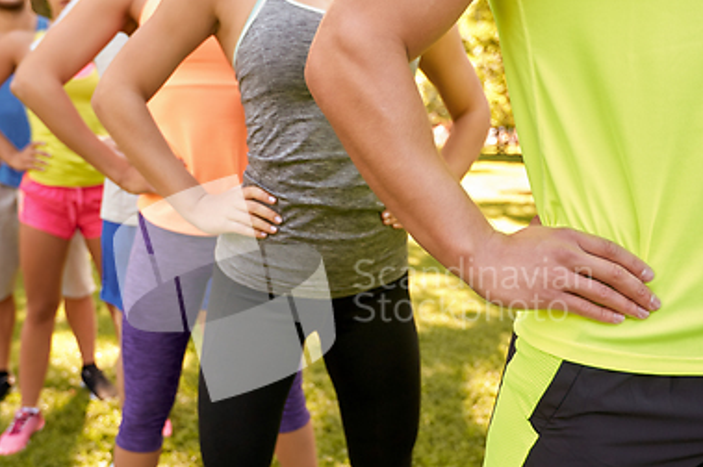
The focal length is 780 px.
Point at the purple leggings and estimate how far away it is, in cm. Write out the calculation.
Location: (167, 332)
Opposite edges: (160, 228), (160, 447)
Apparent span = 447 - 228 = 219 px
Actual span ≈ 41.4 cm
Distance from the camera = focal length × actual span / apparent span = 780 × 41.4 / 219 = 147.5 cm
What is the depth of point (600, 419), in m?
0.871
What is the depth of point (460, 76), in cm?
140.2
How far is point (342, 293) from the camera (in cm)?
125.2
